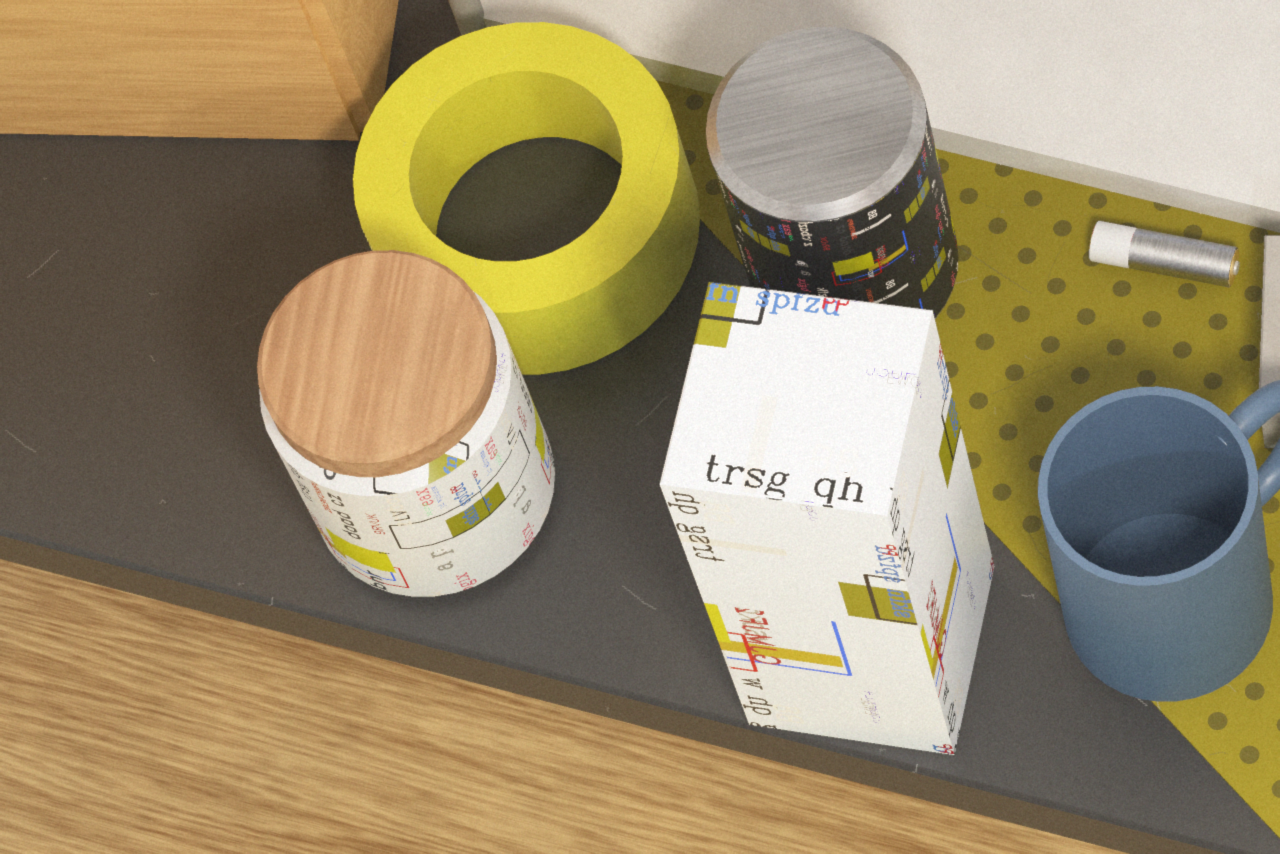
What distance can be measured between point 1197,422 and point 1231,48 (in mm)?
190

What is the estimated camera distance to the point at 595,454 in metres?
1.75

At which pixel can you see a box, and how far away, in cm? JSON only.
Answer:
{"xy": [831, 515], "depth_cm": 152.1}

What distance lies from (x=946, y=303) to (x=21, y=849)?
99.3 cm

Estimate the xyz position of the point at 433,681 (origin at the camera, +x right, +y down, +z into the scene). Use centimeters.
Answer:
(-10.7, 13.2, 261.1)

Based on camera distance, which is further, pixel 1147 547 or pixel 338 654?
pixel 338 654

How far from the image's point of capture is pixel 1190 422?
5.352ft

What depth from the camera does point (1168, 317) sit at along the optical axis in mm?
1738

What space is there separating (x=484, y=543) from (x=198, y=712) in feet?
3.08

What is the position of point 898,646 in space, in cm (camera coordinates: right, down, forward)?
(8.3, 7.0, 160.4)

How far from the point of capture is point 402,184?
1756 millimetres

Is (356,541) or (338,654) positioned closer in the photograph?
(356,541)

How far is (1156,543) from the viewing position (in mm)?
1697

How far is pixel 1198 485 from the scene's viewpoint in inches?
65.93

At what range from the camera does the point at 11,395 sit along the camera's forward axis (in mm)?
1802

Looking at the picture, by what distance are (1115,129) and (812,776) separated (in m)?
0.85

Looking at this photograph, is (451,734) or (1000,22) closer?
(1000,22)

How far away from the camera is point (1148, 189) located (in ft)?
5.75
